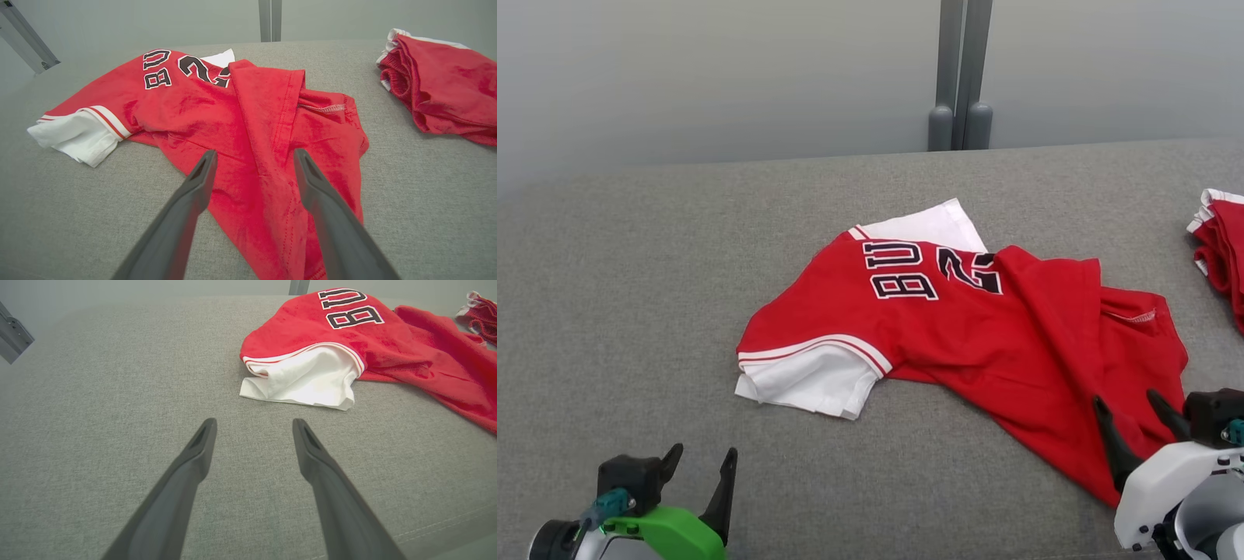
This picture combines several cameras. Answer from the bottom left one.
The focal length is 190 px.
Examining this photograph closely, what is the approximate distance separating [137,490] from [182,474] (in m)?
0.117

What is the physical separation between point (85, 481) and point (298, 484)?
0.184 m

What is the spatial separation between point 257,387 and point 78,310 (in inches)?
16.18

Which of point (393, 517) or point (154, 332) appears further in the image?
point (154, 332)

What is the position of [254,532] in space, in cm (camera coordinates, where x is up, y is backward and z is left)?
(-9.6, -15.1, -0.5)

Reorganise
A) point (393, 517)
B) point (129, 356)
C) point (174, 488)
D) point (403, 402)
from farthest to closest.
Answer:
point (129, 356)
point (403, 402)
point (393, 517)
point (174, 488)

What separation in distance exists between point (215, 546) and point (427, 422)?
0.839 ft

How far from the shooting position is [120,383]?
8.58 inches

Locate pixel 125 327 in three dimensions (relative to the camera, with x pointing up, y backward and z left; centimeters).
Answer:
(13.8, -29.7, 19.5)

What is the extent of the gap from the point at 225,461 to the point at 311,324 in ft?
0.681

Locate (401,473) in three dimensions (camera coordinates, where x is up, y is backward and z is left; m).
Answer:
(-0.059, -0.181, -0.151)

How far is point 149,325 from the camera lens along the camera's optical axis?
29.9 cm

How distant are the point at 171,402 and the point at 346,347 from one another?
204 mm

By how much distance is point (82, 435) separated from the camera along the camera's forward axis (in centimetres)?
17.8

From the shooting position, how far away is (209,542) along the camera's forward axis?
0.477 feet

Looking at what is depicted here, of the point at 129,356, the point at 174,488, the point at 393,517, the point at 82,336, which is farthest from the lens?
the point at 82,336

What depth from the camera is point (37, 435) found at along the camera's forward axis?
0.177 meters

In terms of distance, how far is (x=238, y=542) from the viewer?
148 millimetres

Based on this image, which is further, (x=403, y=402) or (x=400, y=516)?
(x=403, y=402)

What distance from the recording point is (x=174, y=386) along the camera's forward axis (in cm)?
21.7

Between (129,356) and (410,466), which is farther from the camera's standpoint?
(129,356)

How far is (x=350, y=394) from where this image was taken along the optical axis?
19.9 cm

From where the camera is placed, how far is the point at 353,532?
0.054 meters
